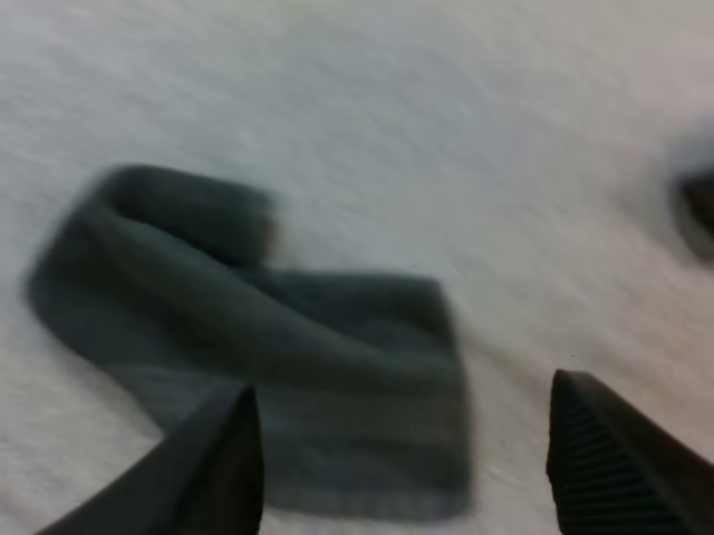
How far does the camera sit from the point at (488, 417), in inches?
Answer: 15.0 inches.
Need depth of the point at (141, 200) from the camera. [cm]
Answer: 44.2 centimeters.
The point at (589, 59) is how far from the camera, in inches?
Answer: 17.4 inches.
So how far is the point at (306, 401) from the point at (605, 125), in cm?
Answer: 25.1 centimeters.
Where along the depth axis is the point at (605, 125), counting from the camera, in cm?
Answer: 42.7 centimeters.
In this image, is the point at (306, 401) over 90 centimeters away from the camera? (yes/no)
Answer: No.
